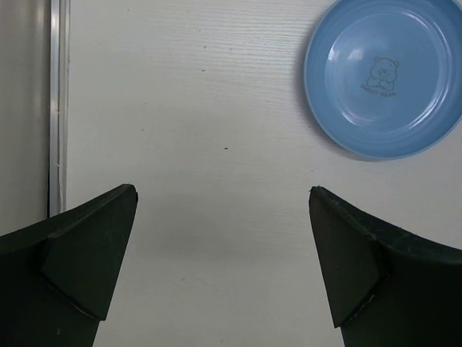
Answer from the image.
How far should the jaws open to grab the little bear? A rough figure will do. 0.03 meters
What is the distance between the camera and the little bear? A rough figure will do. 0.37 meters
